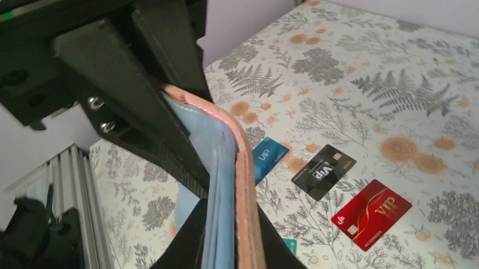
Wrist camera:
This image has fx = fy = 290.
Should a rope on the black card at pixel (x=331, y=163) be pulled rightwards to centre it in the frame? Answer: no
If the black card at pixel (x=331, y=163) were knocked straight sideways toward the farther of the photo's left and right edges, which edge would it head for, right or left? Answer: left
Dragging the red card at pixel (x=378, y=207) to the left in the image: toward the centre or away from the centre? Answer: toward the centre
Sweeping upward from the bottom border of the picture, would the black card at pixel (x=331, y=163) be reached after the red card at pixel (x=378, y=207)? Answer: yes
